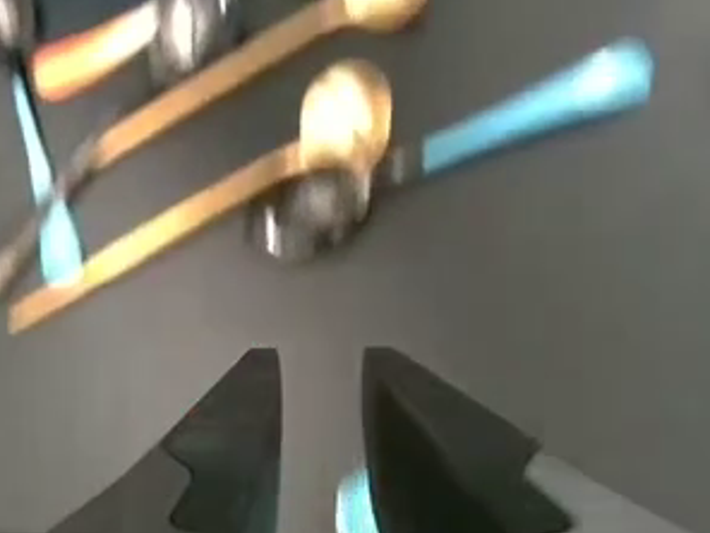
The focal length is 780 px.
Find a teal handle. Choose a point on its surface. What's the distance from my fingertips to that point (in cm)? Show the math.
Where the fingertips would meet: at (316, 379), depth ≈ 11.0 cm
Teal handle: at (603, 87), depth ≈ 30.3 cm
Ahead = object depth − fingertip depth = 30.3 − 11.0 = 19.3 cm
Right of the fingertips ≈ 13.0 cm
Down from the fingertips ≈ -8.0 cm
Total distance = √(ahead² + right² + down²) = √(19.3² + 13.0² + (-8.0)²) = 24.6 cm
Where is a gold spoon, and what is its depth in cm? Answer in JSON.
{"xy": [346, 104], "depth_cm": 30.5}
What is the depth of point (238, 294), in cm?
30.4
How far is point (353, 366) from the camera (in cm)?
28.6
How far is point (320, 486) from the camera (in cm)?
27.3
